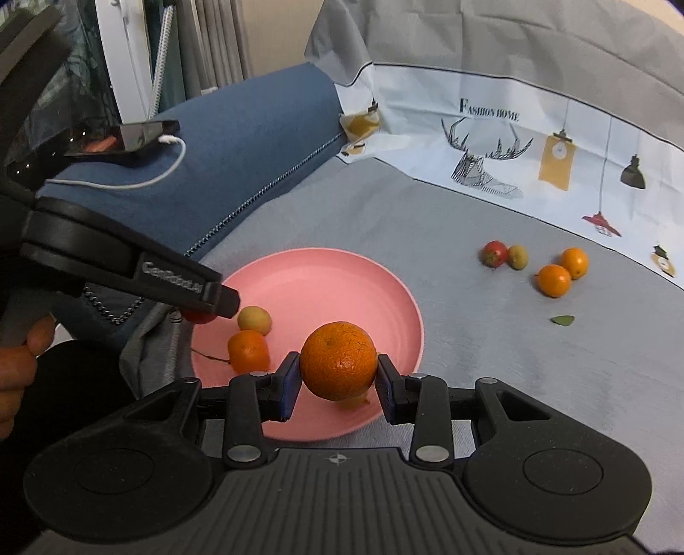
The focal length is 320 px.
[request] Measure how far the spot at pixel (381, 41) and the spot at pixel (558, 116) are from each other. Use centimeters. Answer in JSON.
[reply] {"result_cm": 36.0}
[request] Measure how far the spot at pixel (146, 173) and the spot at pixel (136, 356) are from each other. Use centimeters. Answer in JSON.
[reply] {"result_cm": 17.5}
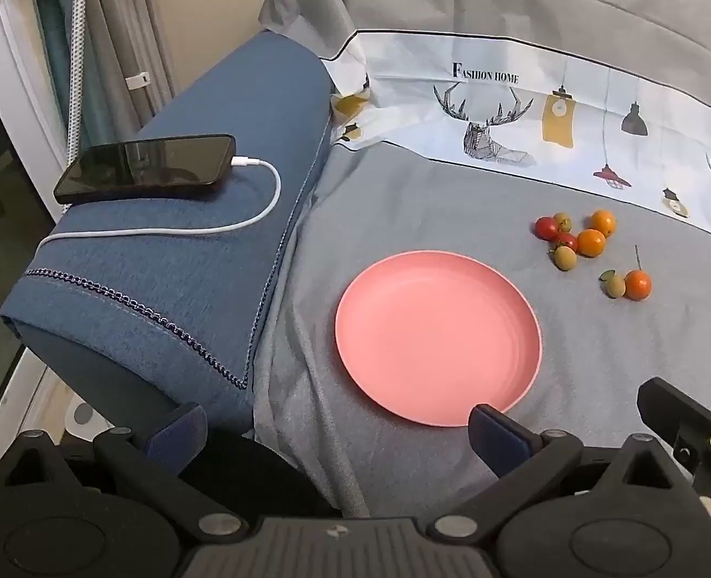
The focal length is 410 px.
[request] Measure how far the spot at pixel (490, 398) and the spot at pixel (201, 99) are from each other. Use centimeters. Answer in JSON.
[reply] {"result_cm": 44.3}
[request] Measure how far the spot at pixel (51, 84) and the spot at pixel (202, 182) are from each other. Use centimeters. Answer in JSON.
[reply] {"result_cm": 72.5}
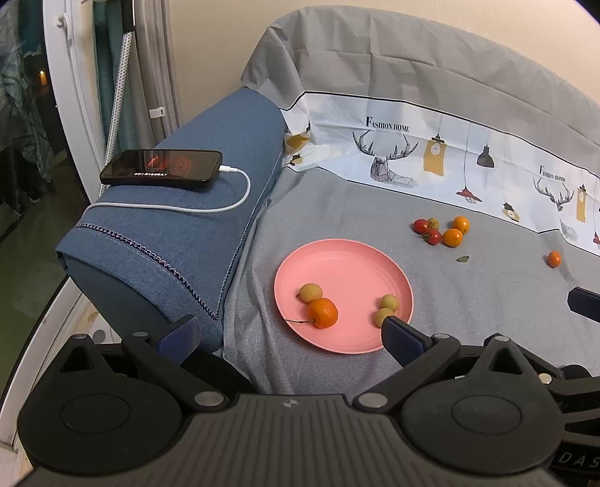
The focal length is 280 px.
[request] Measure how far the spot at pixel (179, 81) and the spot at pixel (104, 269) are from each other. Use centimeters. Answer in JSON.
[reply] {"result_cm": 97.1}
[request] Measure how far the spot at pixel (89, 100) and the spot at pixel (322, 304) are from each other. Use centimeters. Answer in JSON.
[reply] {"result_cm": 100.6}
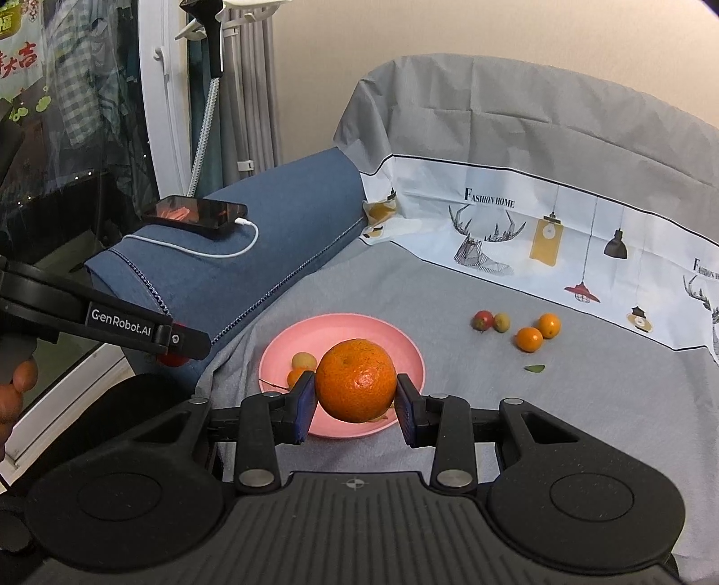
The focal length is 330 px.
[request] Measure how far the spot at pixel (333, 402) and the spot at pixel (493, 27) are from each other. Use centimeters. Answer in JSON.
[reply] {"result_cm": 92.6}
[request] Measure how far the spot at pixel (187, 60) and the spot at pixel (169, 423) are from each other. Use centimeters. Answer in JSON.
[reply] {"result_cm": 111.3}
